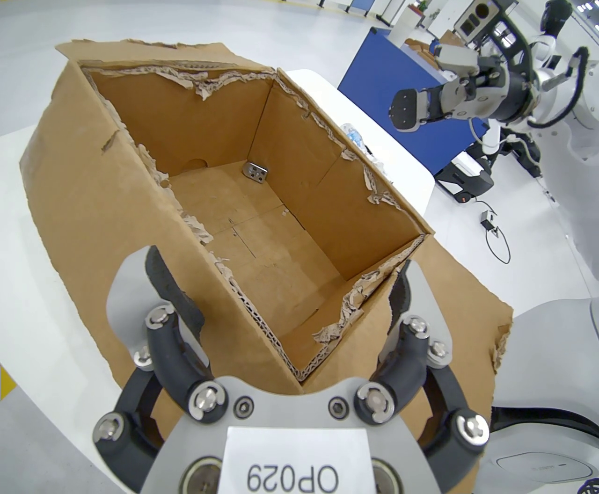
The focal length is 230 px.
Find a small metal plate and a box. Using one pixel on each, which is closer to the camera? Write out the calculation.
Small metal plate: at (254, 172), depth ~ 40.4 cm
Box: at (92, 170), depth ~ 16.8 cm
Comparison: 16.8 < 40.4
Answer: box
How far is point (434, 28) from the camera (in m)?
3.989
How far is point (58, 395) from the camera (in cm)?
17.9
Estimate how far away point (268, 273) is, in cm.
33.2
